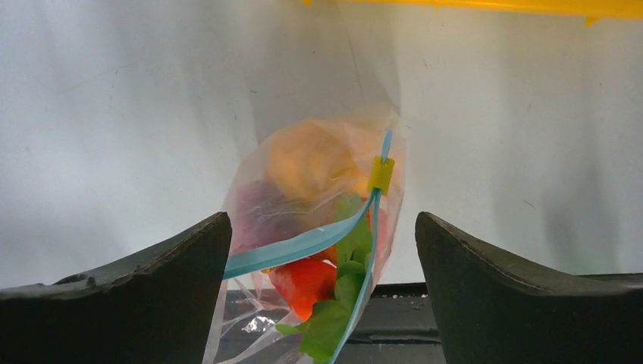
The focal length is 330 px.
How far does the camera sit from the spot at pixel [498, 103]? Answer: The estimated depth of the spot at pixel [498, 103] from the camera is 31.1 centimeters.
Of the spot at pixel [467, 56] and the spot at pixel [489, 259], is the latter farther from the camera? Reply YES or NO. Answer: NO.
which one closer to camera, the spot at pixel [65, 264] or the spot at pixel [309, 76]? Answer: Between the spot at pixel [65, 264] and the spot at pixel [309, 76], the one more in the foreground is the spot at pixel [309, 76].
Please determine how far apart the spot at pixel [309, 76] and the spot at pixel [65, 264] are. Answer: As the crow flies, the spot at pixel [309, 76] to the spot at pixel [65, 264] is 48.6 centimeters.
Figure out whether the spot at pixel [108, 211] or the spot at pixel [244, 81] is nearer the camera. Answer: Measured from the camera, the closer of the spot at pixel [244, 81] and the spot at pixel [108, 211] is the spot at pixel [244, 81].
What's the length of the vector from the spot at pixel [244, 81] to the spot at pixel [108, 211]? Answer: The direct distance between the spot at pixel [244, 81] and the spot at pixel [108, 211] works out to 28.3 centimeters.
